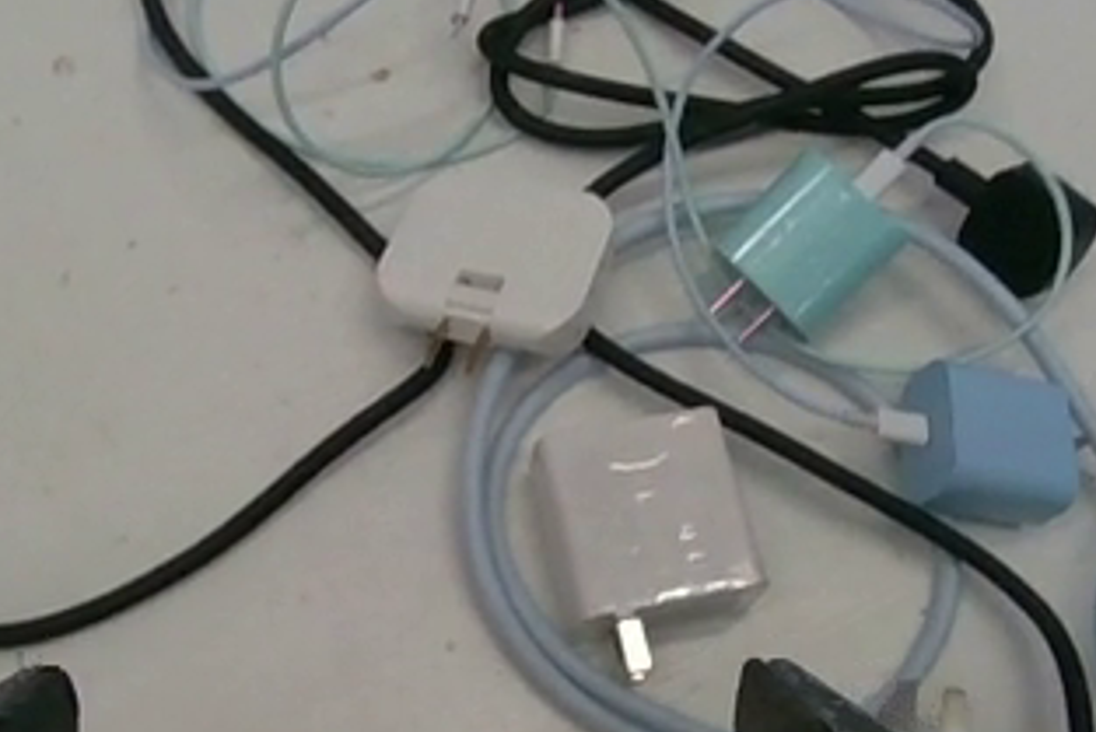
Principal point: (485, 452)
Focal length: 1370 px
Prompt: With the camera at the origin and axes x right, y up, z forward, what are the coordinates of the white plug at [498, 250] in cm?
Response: (0.4, 6.1, 41.2)

